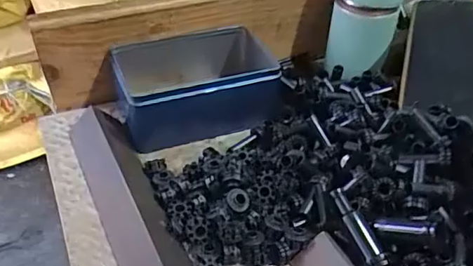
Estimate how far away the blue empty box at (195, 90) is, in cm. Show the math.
Endpoints: (118, 101), (280, 67)
True span ~ 16.1 cm
Span in pixels = sqrt((280 - 118)**2 + (101 - 67)**2) = 166 px
Focal length ~ 510 px
Distance from the camera = focal length * true span / span in pixels = 510 * 16.1 / 166 = 49.5 cm
